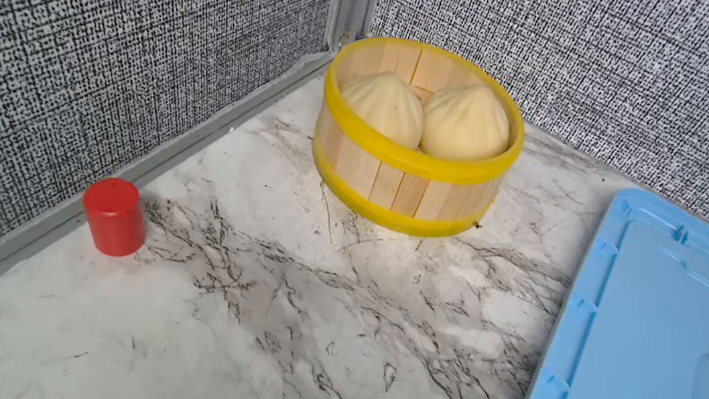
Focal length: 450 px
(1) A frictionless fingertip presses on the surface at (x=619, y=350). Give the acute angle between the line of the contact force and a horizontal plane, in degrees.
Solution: 89
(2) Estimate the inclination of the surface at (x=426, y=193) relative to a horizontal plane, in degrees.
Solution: 89
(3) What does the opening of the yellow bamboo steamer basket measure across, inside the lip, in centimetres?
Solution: 15
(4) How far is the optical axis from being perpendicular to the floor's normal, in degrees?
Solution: 43
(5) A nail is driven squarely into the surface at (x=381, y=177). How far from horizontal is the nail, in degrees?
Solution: 1
